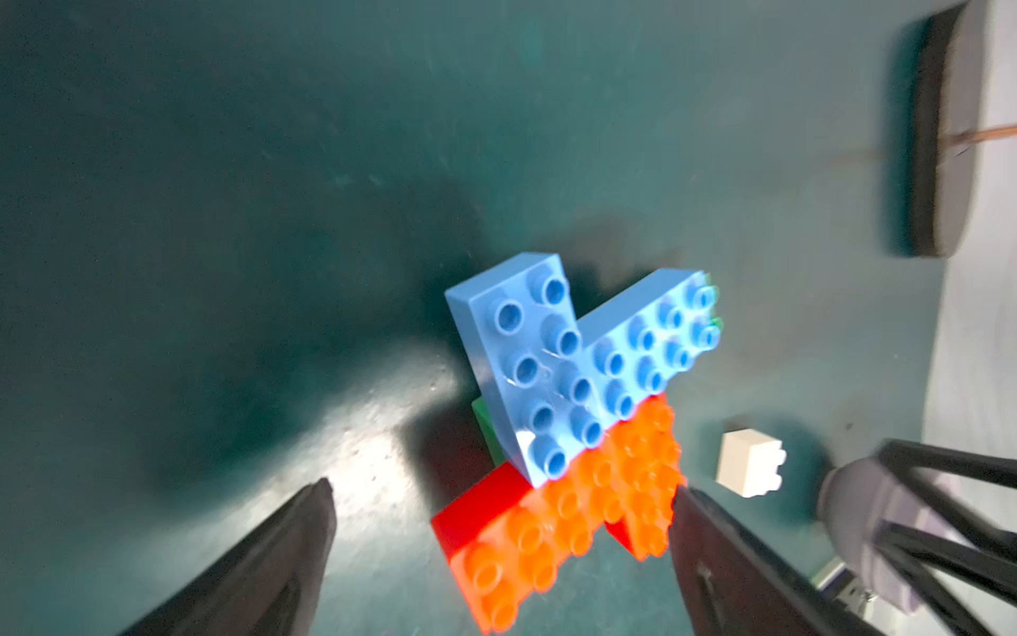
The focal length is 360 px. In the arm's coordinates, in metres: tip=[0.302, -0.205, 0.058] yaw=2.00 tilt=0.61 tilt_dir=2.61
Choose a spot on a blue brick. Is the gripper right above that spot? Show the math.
Blue brick: pixel (648, 332)
Spot straight below the gripper: (444, 435)
Offset right in the image ≈ 0.062 m
Offset up in the image ≈ 0.039 m
Image right, in the arm's axes = (cos(yaw), sin(yaw)) = (cos(2.00), sin(2.00)) = (-0.416, 0.909)
Image up, in the arm's axes = (-sin(yaw), cos(yaw)) = (-0.909, -0.416)
Move = offset right * image right + offset up * image up = 0.062 * (-0.416, 0.909) + 0.039 * (-0.909, -0.416) = (-0.061, 0.040) m
Goal = tip + move = (0.302, -0.205) + (-0.061, 0.040) = (0.241, -0.165) m
Length of the move = sqrt((-0.061)^2 + 0.040^2) = 0.073 m
Lined up (within 0.02 m)? 0.073 >= 0.02, so no
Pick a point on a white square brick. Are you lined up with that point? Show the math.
White square brick: pixel (754, 453)
Spot straight below the gripper: (444, 435)
Offset right in the image ≈ 0.193 m
Offset up in the image ≈ -0.051 m
Image right, in the arm's axes = (cos(yaw), sin(yaw)) = (cos(2.00), sin(2.00)) = (-0.416, 0.909)
Image up, in the arm's axes = (-sin(yaw), cos(yaw)) = (-0.909, -0.416)
Move = offset right * image right + offset up * image up = 0.193 * (-0.416, 0.909) + (-0.051) * (-0.909, -0.416) = (-0.034, 0.197) m
Goal = tip + move = (0.302, -0.205) + (-0.034, 0.197) = (0.268, -0.008) m
Length of the move = sqrt((-0.034)^2 + 0.197^2) = 0.200 m
Lined up (within 0.02 m)? 0.200 >= 0.02, so no
